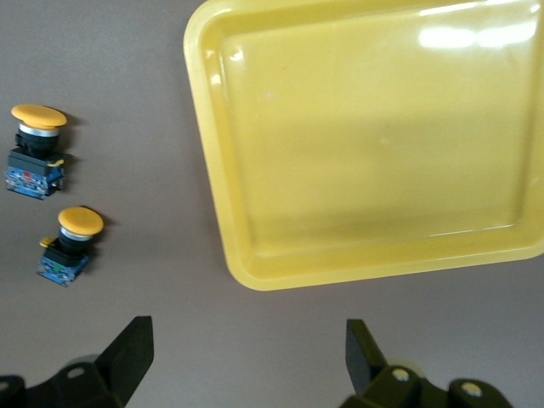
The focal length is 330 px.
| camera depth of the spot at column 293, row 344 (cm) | 39.7 |
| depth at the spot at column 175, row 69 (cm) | 29.4 |
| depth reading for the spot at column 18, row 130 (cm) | 31.1 |
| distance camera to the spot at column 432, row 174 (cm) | 32.7 |
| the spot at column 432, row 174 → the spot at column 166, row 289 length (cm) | 31.0 |
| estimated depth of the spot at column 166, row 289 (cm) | 37.1 |
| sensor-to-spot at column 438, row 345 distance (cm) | 39.8 |
